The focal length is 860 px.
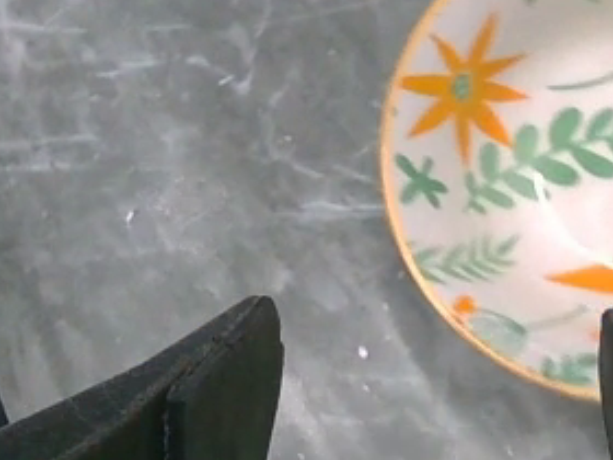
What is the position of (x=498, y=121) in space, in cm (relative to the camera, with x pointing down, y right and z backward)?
(-3.1, 5.4, -24.0)

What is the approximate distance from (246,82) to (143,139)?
1.55 inches

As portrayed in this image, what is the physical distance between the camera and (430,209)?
21.6 cm

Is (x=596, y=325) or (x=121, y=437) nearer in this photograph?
(x=121, y=437)

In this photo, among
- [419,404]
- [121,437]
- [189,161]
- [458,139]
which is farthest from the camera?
[189,161]

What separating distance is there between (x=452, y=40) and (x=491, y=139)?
0.036 meters

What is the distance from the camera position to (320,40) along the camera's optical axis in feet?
0.915

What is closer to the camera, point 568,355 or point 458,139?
point 568,355

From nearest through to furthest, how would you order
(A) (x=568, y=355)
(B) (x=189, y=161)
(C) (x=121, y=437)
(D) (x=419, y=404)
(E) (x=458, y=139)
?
(C) (x=121, y=437) → (A) (x=568, y=355) → (E) (x=458, y=139) → (D) (x=419, y=404) → (B) (x=189, y=161)

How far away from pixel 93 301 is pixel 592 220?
0.534ft

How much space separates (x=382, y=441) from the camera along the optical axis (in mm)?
261

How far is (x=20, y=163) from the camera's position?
1.020 feet

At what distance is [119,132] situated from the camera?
30.0 cm

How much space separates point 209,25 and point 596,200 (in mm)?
140

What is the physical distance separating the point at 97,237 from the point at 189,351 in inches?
7.19

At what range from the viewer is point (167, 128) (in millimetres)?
294

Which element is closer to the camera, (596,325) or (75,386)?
(596,325)

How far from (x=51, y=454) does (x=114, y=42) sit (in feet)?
0.767

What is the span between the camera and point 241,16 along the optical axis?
0.948ft

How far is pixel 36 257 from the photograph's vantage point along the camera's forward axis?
0.306 m

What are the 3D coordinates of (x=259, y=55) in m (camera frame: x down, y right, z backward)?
(-0.056, -0.014, -0.286)

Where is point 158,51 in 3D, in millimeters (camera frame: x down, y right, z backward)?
(-59, -48, -298)

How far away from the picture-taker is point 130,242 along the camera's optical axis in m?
0.295
